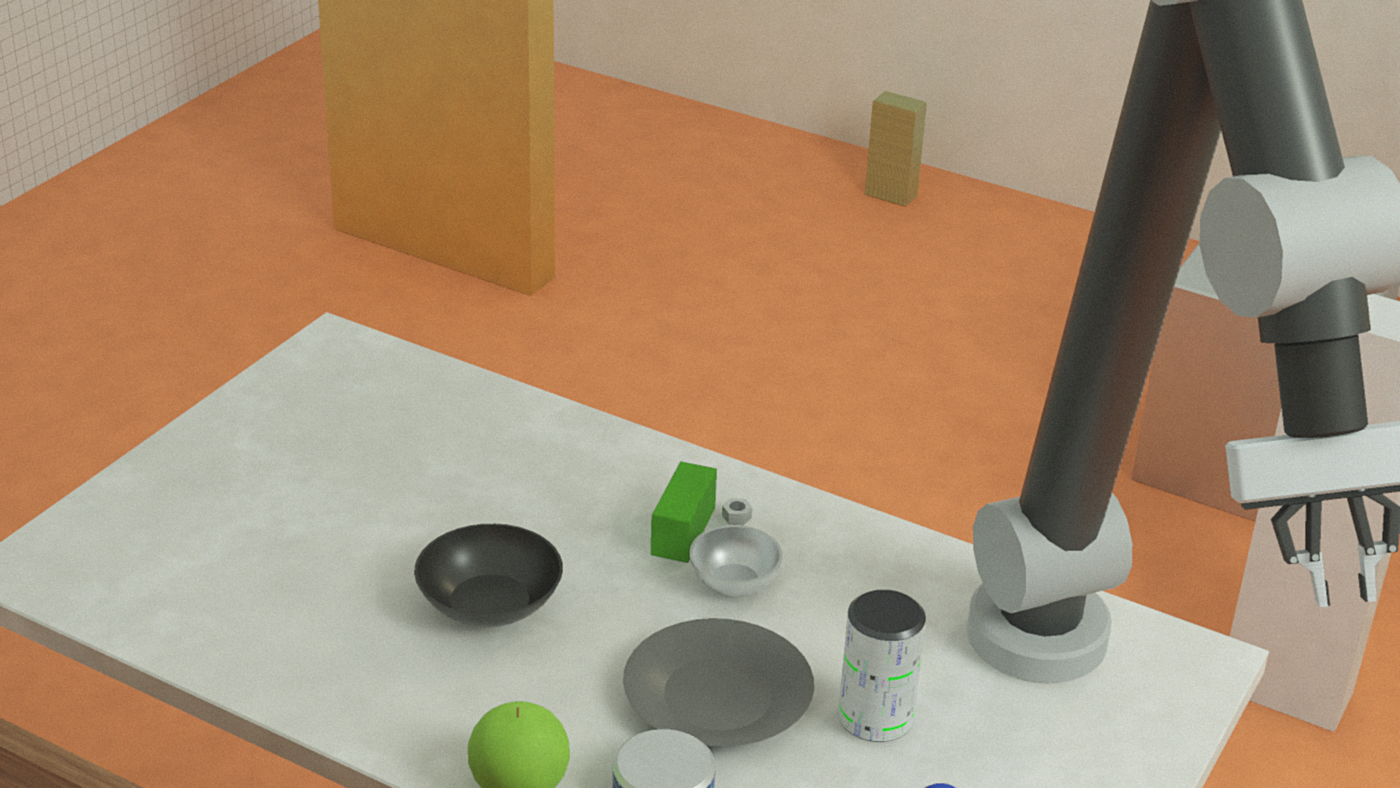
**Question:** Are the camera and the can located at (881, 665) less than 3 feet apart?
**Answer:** No.

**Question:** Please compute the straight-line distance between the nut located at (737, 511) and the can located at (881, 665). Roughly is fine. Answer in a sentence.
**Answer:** That's roughly 1 foot.

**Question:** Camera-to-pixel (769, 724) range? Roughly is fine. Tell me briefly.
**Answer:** Close to 6 feet.

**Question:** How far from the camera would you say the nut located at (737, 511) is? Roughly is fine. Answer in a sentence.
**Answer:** The nut located at (737, 511) sits about 7 feet away.

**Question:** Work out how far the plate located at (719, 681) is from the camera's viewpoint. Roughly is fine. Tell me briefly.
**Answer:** Roughly 6 feet from the viewpoint.

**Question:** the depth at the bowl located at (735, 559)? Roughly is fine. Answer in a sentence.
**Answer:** It's about 7 feet away.

